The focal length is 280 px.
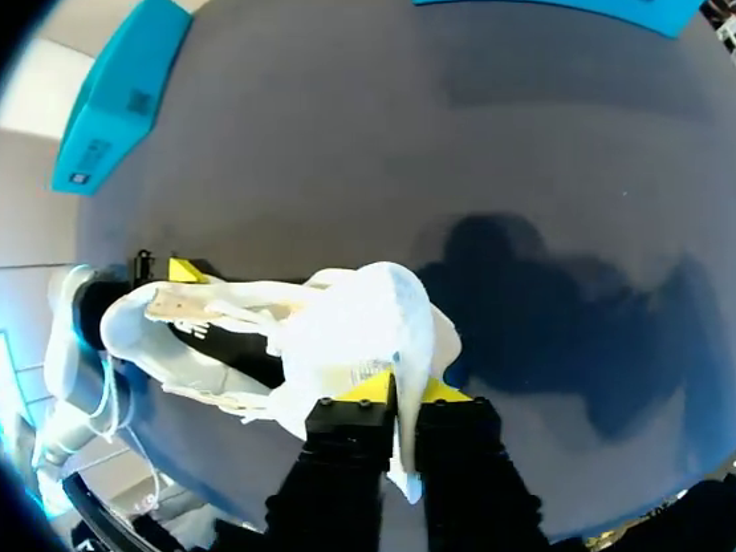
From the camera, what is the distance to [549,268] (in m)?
0.166

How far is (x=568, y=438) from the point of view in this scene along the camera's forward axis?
6.34 inches

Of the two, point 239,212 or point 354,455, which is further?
point 239,212

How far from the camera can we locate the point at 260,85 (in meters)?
0.229

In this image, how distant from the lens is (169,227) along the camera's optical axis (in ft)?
0.899

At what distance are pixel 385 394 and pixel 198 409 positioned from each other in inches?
12.65

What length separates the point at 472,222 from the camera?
0.181 m

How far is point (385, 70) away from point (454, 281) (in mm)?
186

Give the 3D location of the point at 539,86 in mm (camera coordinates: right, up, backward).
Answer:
(133, 155, -156)

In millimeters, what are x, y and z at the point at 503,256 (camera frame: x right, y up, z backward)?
(92, 13, -175)

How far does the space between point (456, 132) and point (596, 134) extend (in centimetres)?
12.0

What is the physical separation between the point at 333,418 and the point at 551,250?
0.175 m

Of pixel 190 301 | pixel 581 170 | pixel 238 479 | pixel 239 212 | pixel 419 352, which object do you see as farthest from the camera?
pixel 238 479

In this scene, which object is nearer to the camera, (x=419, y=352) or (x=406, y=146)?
(x=419, y=352)

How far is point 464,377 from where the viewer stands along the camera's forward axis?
187mm

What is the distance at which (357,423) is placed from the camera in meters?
0.075

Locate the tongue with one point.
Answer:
[374, 321]

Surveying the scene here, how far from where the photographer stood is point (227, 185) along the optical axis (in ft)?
0.791
